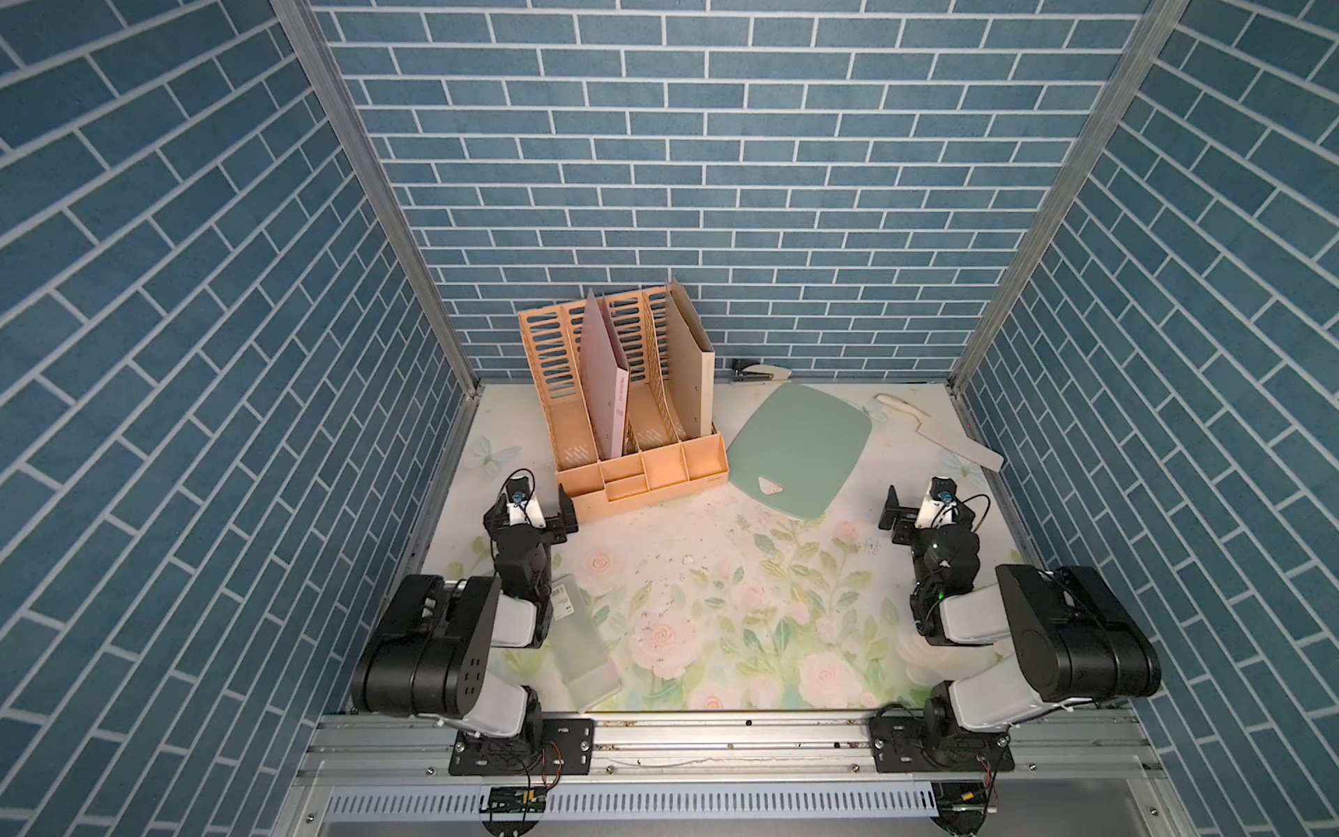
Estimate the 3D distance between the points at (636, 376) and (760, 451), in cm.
32.5
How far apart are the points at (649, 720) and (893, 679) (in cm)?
39.1
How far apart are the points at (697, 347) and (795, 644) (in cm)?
52.2
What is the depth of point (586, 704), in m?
0.78
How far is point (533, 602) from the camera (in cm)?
71.7
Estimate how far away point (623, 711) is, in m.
0.79
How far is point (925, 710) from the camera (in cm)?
69.6
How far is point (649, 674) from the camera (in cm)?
81.9
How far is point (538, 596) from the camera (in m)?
0.73
